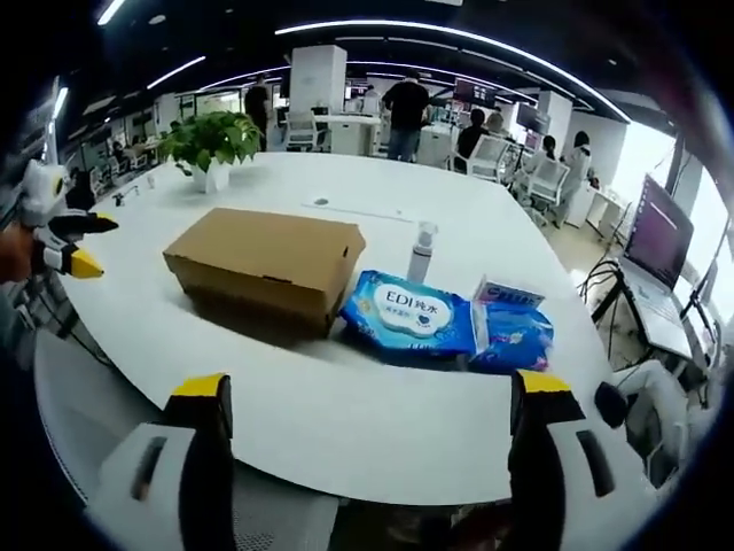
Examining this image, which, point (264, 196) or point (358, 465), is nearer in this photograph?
point (358, 465)

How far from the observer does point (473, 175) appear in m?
2.280

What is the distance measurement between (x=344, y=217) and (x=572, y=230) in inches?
157.17

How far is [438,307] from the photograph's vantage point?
0.334 m

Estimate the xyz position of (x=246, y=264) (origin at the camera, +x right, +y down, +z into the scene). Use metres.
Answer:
(-0.158, -0.009, 0.285)

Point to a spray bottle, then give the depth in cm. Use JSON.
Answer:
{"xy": [421, 253], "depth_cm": 34.4}

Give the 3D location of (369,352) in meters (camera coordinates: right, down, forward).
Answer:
(0.003, 0.107, 0.306)

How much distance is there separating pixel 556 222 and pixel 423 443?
370.5 centimetres

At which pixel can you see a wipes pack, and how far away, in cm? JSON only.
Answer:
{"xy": [408, 313], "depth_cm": 31.7}

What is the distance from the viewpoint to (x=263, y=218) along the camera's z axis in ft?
1.234

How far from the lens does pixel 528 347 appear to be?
0.266 metres

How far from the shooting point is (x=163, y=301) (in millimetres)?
325

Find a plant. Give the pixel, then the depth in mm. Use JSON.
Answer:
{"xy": [209, 140], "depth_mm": 567}

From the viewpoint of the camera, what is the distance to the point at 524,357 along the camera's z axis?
267 millimetres

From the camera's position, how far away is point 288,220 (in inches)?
14.59

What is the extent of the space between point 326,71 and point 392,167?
5088mm

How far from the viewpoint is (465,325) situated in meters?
0.308

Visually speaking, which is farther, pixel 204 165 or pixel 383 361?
pixel 204 165

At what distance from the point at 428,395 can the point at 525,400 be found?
0.216 meters

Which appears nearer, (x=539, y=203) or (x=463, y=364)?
(x=463, y=364)
